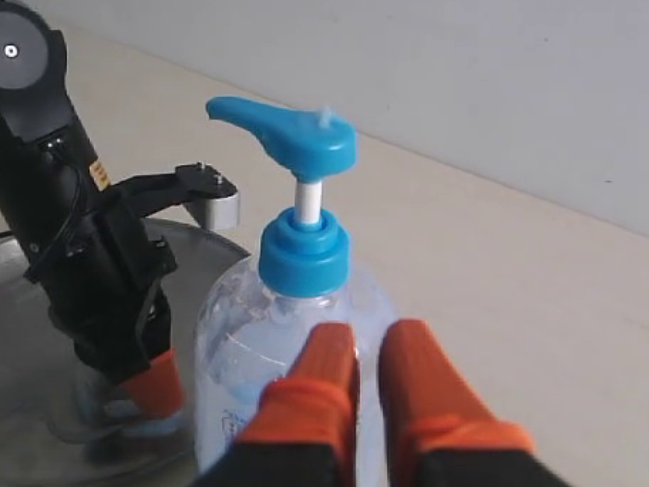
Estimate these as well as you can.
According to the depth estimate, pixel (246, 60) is 85.8 cm from the camera.
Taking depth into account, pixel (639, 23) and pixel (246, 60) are 46.1 cm apart.
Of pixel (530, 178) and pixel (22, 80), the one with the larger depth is pixel (530, 178).
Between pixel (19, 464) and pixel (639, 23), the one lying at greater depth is pixel (639, 23).
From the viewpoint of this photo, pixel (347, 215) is 67.5 cm away.
